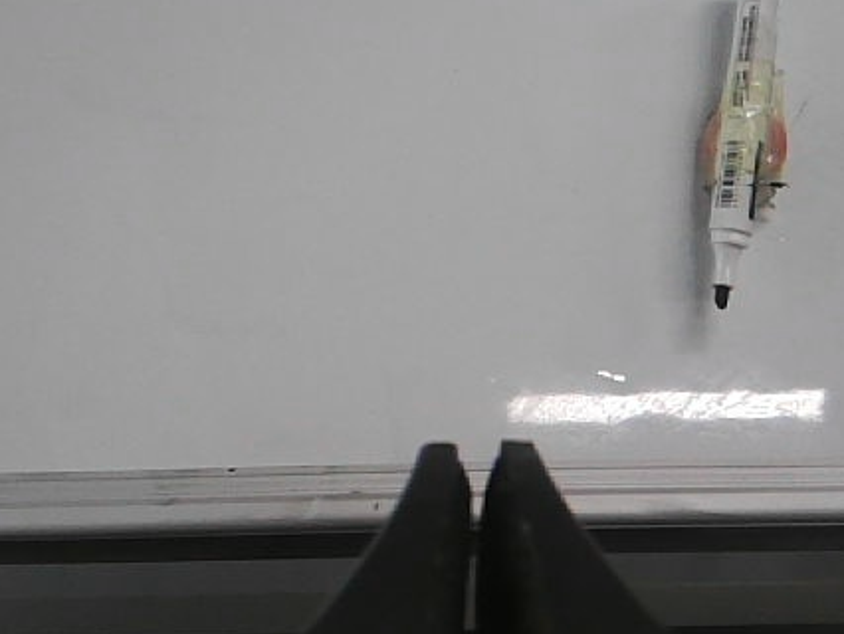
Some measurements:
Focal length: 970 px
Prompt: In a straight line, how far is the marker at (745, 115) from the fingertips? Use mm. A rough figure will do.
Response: 250 millimeters

